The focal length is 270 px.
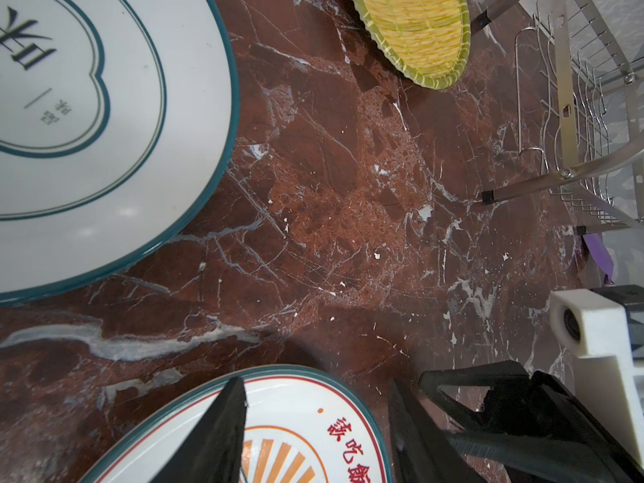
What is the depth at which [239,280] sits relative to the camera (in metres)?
0.170

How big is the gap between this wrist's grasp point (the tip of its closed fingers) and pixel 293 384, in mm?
76

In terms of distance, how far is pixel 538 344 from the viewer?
1.225 feet

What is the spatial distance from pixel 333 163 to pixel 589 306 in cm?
18.0

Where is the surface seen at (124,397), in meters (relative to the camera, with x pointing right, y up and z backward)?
(-0.099, -0.073, -0.136)

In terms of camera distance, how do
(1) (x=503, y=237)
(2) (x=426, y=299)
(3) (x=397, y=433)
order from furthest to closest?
(1) (x=503, y=237) > (2) (x=426, y=299) > (3) (x=397, y=433)

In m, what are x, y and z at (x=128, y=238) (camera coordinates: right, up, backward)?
(-0.090, 0.001, -0.125)

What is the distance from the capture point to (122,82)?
5.55 inches

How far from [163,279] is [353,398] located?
13.7 cm

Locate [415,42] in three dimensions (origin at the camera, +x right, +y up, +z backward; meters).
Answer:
(0.093, 0.184, -0.268)

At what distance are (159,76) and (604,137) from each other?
89.2 centimetres

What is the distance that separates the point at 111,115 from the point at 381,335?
0.225 m

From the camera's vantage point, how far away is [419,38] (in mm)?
272

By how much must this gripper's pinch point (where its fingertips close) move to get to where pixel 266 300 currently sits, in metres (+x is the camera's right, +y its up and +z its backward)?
(-0.035, 0.014, -0.084)

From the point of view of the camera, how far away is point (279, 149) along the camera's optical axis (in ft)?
0.629

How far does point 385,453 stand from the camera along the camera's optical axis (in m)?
0.188

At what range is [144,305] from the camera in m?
0.143

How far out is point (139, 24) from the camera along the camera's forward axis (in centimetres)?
14.6

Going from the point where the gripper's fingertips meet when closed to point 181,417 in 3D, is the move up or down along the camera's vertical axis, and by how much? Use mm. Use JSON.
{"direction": "down", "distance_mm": 28}

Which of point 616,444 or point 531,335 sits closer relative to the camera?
point 616,444

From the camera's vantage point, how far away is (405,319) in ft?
0.797

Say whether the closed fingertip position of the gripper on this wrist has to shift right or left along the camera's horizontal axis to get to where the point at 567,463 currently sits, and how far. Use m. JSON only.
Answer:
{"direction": "right", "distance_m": 0.128}

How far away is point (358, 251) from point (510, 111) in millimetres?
345

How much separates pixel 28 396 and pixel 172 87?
15.5 cm

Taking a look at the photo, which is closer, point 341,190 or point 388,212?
point 341,190

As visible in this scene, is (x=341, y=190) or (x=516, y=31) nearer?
(x=341, y=190)

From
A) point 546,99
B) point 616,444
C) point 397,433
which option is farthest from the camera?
point 546,99
